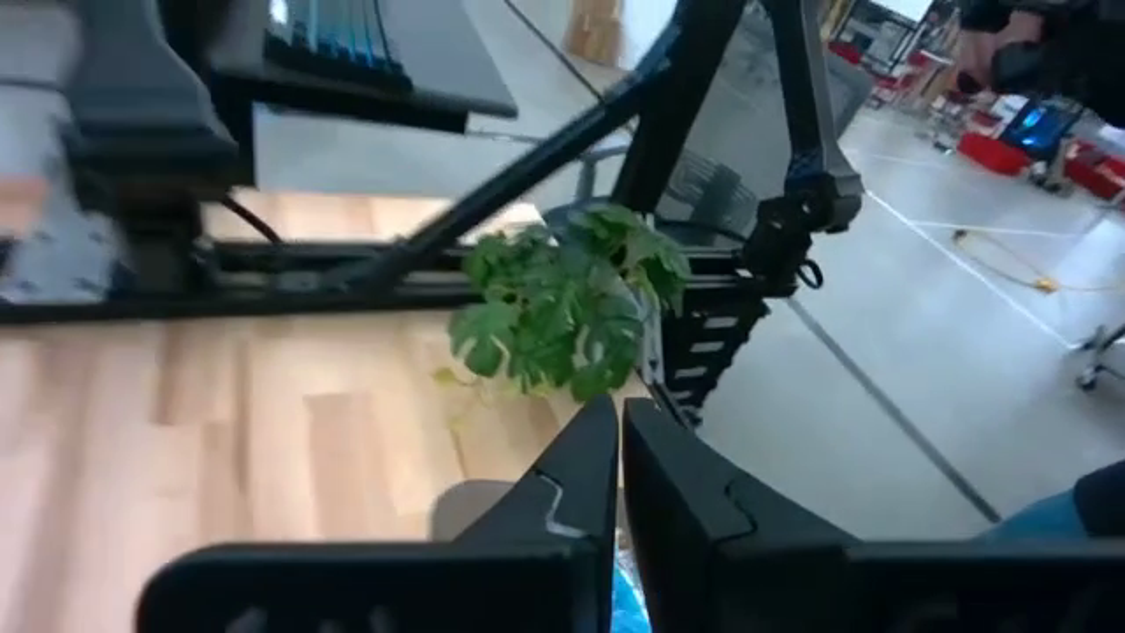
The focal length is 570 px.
Say the depth of the small green plant.
Answer: 0.406 meters.
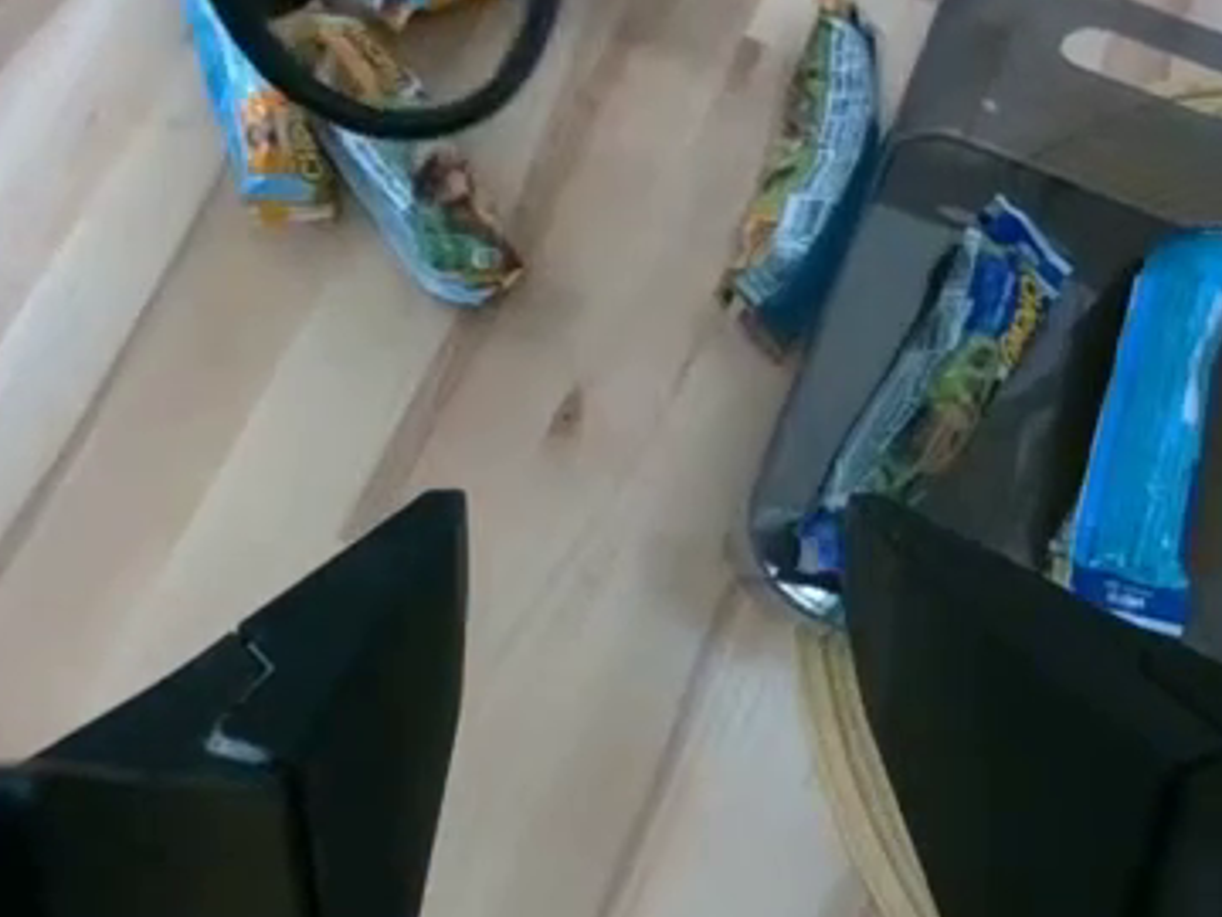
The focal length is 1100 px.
Say the depth of the greenish-blue bar.
Answer: 0.362 meters.
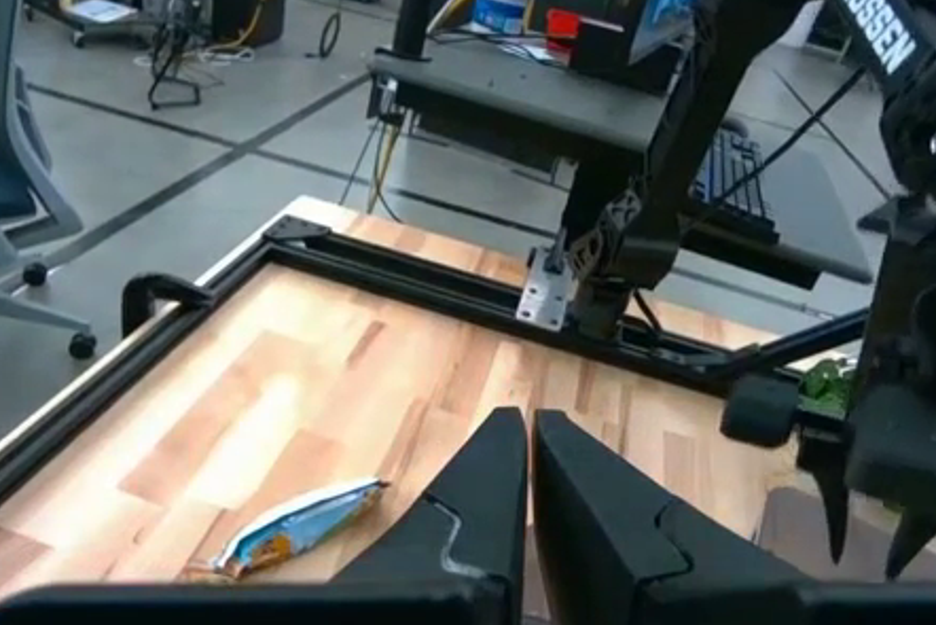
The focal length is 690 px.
Say the depth of the loose bars.
Answer: 0.453 meters.
